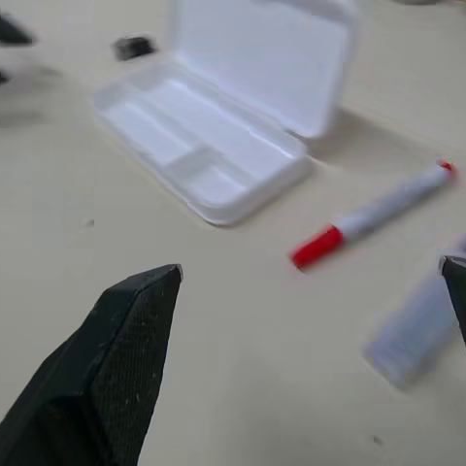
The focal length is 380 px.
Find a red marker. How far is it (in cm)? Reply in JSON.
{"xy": [368, 218], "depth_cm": 23.4}
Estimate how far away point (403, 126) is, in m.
0.296
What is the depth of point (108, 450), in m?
0.061
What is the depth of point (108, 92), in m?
0.319
